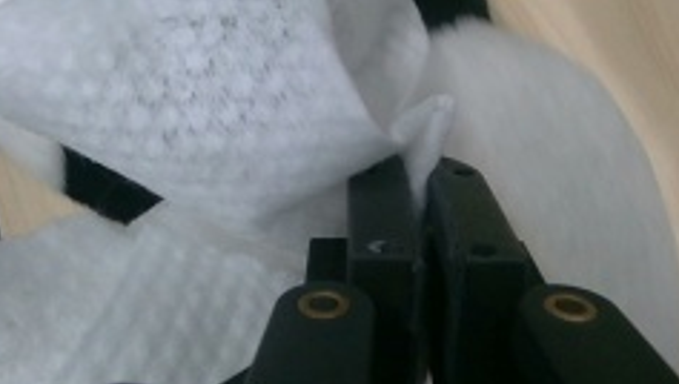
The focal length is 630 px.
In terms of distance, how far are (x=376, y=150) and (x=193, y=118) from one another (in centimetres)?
3.1

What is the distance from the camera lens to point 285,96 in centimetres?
9.9

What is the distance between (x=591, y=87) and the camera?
0.230 meters

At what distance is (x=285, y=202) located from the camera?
10.5cm

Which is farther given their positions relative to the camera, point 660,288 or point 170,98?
point 660,288

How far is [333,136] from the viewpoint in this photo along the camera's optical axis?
0.323 feet

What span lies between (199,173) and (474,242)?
5.0cm

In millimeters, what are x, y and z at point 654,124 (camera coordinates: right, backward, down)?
(116, -226, -25)

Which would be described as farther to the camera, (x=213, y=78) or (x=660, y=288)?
(x=660, y=288)

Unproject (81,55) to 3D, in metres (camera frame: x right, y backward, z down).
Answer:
(-0.046, -0.110, -0.024)

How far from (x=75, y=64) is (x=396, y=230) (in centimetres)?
6.8

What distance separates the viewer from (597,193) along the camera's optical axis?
0.702 ft

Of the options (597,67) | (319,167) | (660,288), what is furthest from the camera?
(597,67)

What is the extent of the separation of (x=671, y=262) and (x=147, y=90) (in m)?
0.187

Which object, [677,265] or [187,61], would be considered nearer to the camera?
[187,61]

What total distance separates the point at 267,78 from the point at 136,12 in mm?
29

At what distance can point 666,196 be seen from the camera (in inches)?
8.65

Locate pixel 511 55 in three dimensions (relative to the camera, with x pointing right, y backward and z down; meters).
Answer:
(0.065, -0.231, -0.051)

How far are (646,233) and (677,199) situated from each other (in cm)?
1.8

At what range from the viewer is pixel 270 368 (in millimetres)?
59

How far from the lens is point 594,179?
0.216 m

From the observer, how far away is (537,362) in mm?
62

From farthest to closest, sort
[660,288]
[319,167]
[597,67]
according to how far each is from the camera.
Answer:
[597,67] → [660,288] → [319,167]
